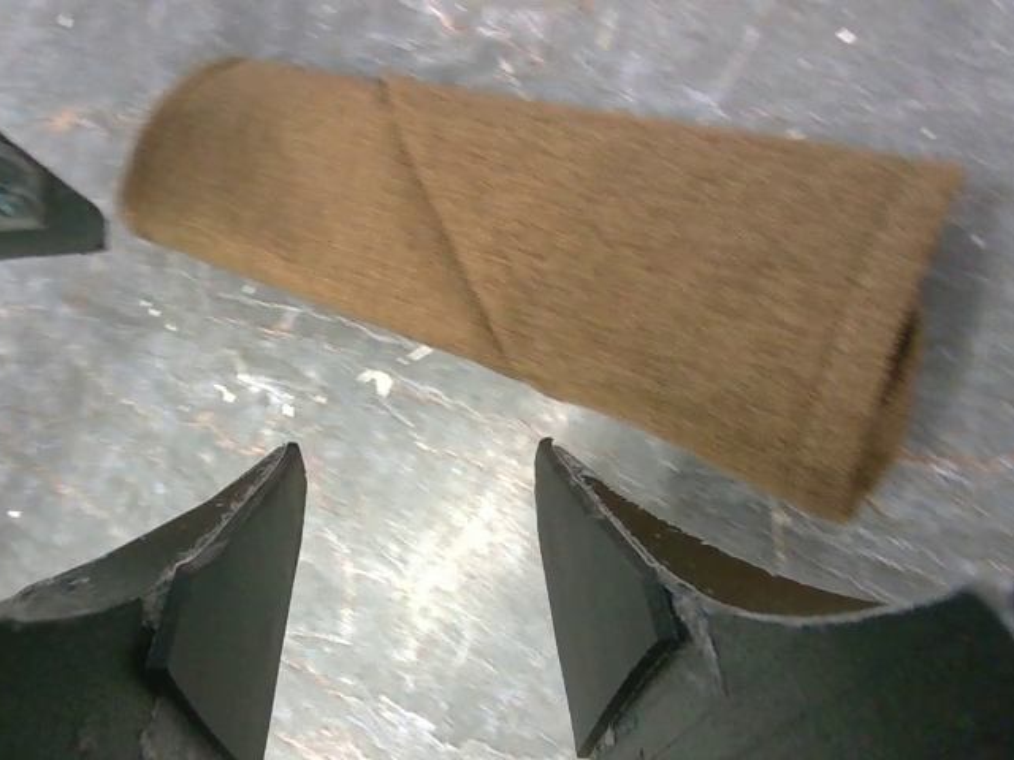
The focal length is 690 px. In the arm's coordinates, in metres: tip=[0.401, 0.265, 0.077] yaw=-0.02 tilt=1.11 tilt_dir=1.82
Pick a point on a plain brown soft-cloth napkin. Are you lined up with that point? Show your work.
Plain brown soft-cloth napkin: pixel (664, 265)
Where the gripper would land if it went straight down: (524, 466)
Offset right in the picture ≈ 0.048 m
Offset up in the picture ≈ 0.047 m
Picture right, in the arm's axes = (cos(yaw), sin(yaw)) = (cos(-0.02), sin(-0.02)) = (1.000, -0.020)
Picture up, in the arm's axes = (-sin(yaw), cos(yaw)) = (0.020, 1.000)
Move = offset right × picture right + offset up × picture up = 0.048 × (1.000, -0.020) + 0.047 × (0.020, 1.000) = (0.049, 0.046) m
Target = tip + move = (0.401, 0.265) + (0.049, 0.046) = (0.450, 0.311) m
Distance to move = √(0.049² + 0.046²) = 0.067 m
Lined up (within 0.02 m)? 0.067 ≥ 0.02, so no
